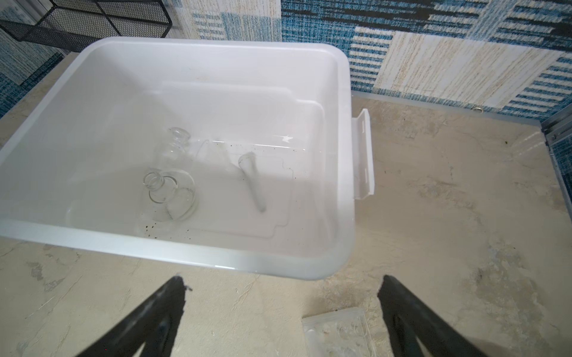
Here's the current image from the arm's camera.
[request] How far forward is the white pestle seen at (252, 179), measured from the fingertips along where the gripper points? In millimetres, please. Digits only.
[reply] 255
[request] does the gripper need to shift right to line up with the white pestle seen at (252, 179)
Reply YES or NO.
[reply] NO
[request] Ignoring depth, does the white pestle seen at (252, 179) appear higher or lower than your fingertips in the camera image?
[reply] higher
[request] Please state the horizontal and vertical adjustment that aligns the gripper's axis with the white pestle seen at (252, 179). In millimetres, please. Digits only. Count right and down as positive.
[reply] -51, 79
